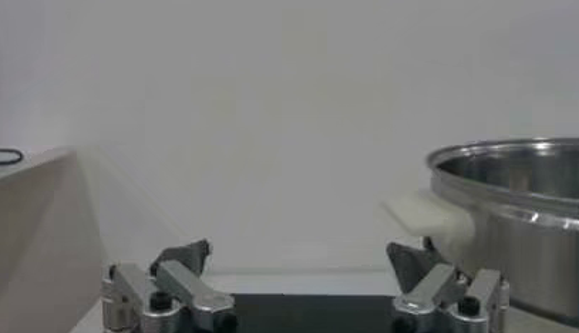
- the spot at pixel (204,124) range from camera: 700 mm
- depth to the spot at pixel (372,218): 711 mm
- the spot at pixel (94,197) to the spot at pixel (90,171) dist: 41 mm
